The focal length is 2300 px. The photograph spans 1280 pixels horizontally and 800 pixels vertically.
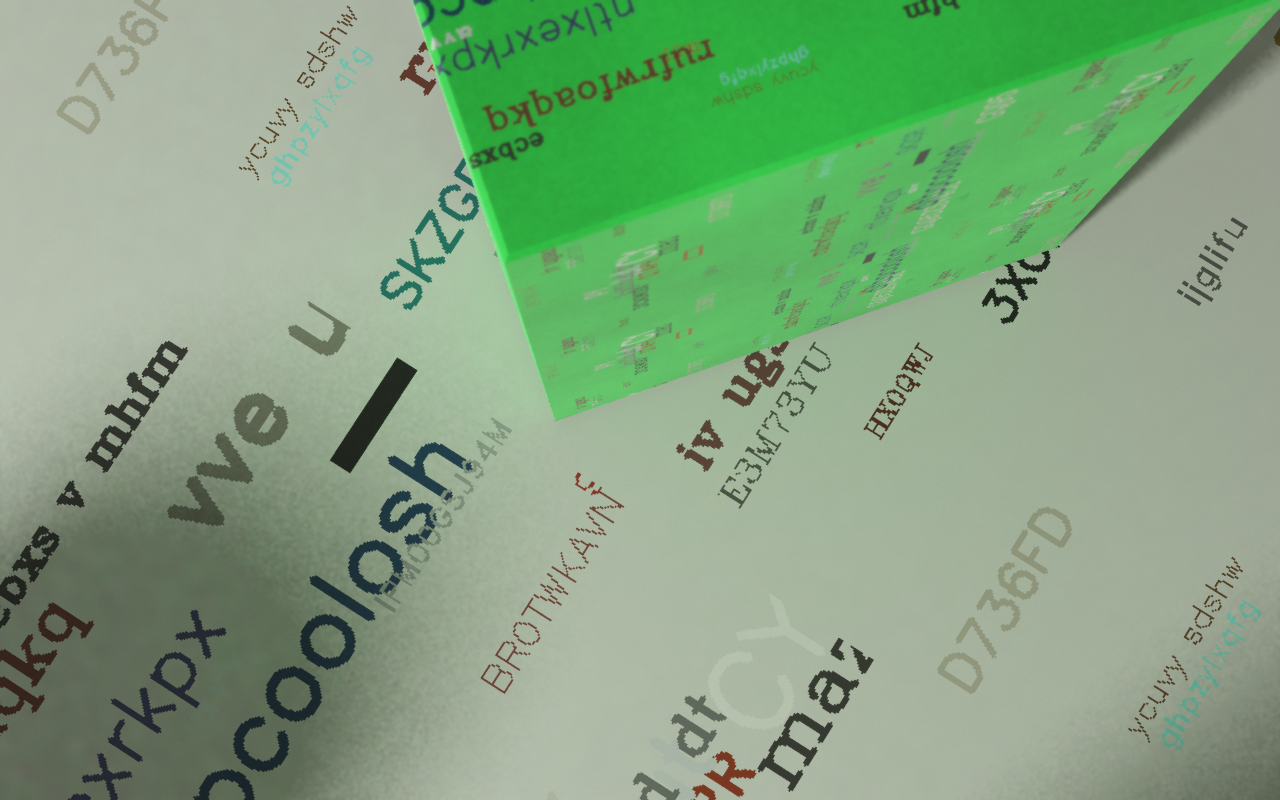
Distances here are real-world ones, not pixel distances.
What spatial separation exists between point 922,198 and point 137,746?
0.177 metres

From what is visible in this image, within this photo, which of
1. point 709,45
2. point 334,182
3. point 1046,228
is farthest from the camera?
point 334,182

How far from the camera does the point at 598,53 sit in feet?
0.846

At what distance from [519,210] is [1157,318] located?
0.607 feet

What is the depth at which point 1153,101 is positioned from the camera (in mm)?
297

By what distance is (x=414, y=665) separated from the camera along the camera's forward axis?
1.313 ft

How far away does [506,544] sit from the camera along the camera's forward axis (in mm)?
403

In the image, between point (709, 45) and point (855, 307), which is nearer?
point (709, 45)

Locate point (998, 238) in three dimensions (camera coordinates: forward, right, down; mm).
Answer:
(372, 58, -26)

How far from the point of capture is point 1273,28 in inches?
16.31

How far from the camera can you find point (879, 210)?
30.6 centimetres

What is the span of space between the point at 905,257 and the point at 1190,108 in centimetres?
8.6

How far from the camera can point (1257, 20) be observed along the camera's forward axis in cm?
26.8

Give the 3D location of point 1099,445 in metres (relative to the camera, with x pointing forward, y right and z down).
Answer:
(0.405, 0.081, 0.008)

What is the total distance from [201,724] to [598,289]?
0.481 feet

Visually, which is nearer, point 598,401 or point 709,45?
point 709,45

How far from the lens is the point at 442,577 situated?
1.319 feet

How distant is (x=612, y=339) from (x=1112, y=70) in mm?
95

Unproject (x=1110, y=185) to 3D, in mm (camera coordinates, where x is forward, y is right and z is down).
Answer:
(357, 73, -33)

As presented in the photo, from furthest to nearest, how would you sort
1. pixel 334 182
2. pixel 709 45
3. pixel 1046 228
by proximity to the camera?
pixel 334 182 > pixel 1046 228 > pixel 709 45

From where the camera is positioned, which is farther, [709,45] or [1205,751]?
[1205,751]

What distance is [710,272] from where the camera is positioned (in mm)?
308

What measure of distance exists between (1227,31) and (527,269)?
8.6 centimetres
